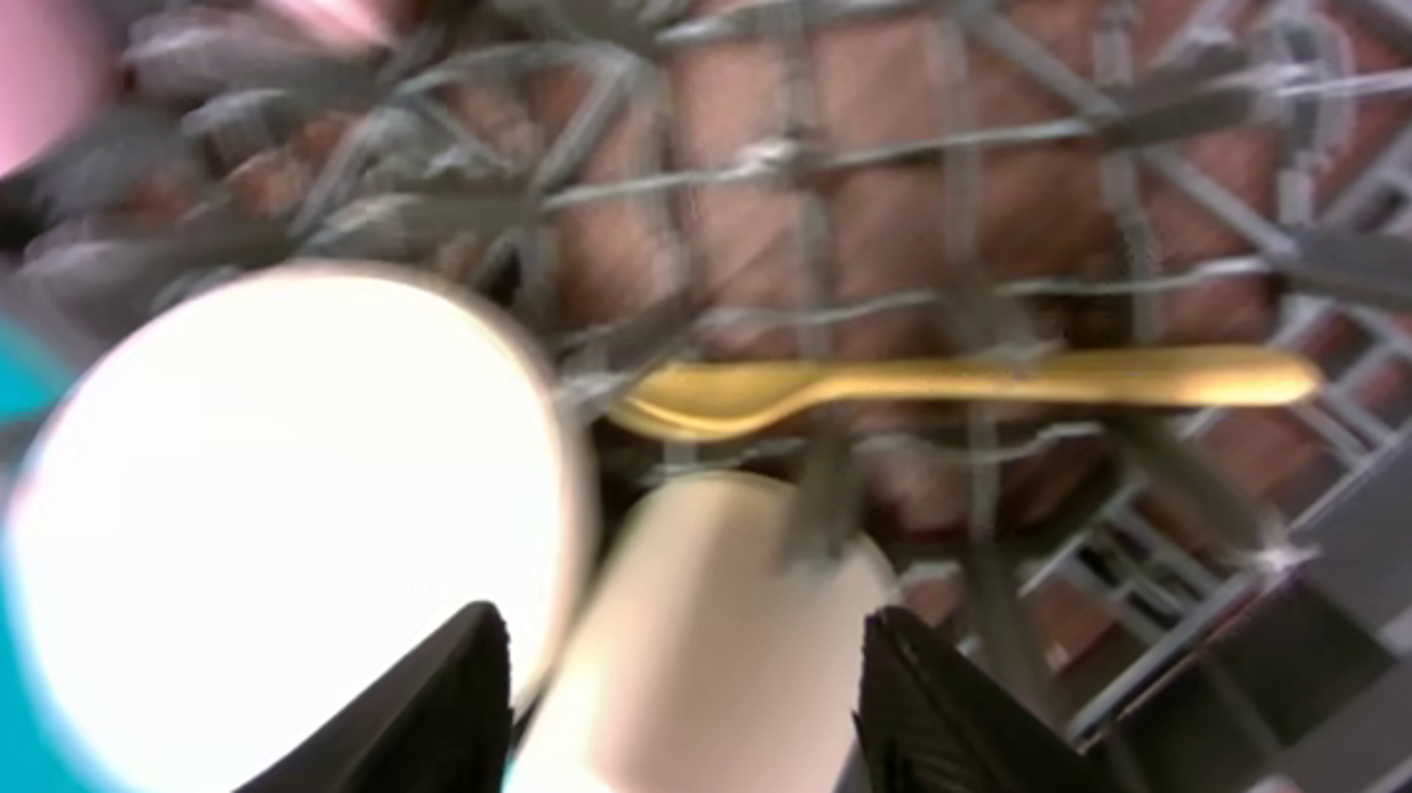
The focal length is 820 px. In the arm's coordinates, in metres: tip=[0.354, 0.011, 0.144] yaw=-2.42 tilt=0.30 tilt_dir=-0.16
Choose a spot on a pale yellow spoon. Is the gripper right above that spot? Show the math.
Pale yellow spoon: at (698, 402)
Where the gripper would land: (777, 389)
Gap right in the picture ≈ -0.020 m
Gap up in the picture ≈ -0.004 m
Picture right, in the arm's axes = (cos(yaw), sin(yaw)) = (cos(-2.42), sin(-2.42)) = (-0.751, -0.661)
Picture up, in the arm's axes = (-sin(yaw), cos(yaw)) = (0.661, -0.751)
Move = gap right × picture right + gap up × picture up = -0.020 × (-0.751, -0.661) + (-0.004) × (0.661, -0.751) = (0.012, 0.016) m
Target = tip + move = (0.354, 0.011) + (0.012, 0.016) = (0.366, 0.027) m
Length of the move = √(0.012² + 0.016²) = 0.02000 m
Lined up (within 0.02 m)? 0.02000 ≥ 0.02, so no
